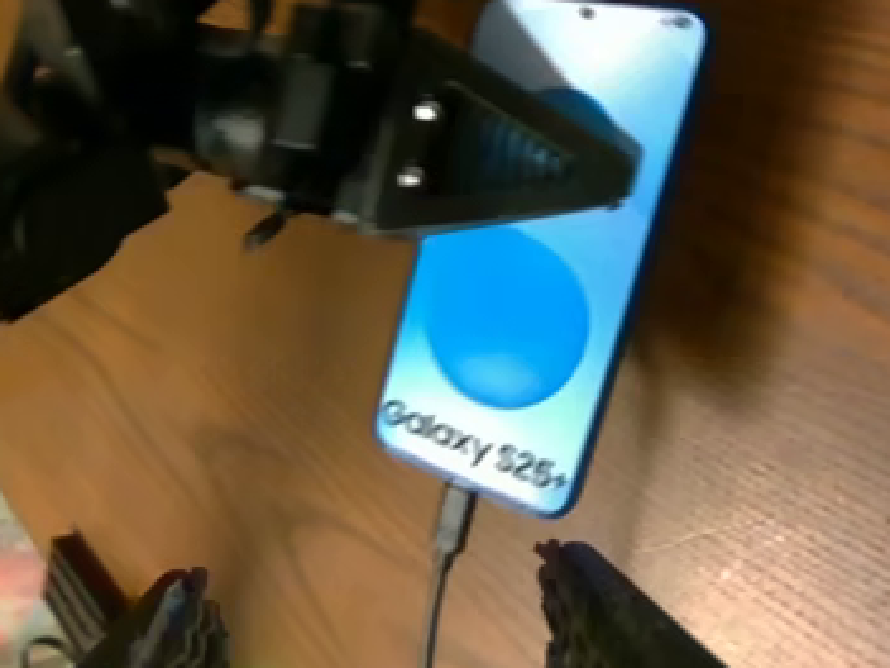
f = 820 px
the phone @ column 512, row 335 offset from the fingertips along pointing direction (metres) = 0.161
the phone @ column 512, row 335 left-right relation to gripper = right
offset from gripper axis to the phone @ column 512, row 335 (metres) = right: 0.050, then down: 0.039
